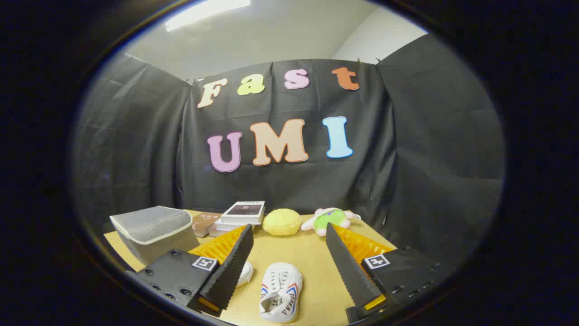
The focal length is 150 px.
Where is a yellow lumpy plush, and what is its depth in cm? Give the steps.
Position in the image: (282, 221)
Edge pixels: (262, 222), (301, 222)
Apparent size = 301 - 262 = 39 px
Actual size: about 16.9 cm
Depth = focal length * actual size / apparent size = 150 * 16.9 / 39 = 65.0 cm
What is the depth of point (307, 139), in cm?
105.7
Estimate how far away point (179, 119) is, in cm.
106.9
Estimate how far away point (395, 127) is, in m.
0.910
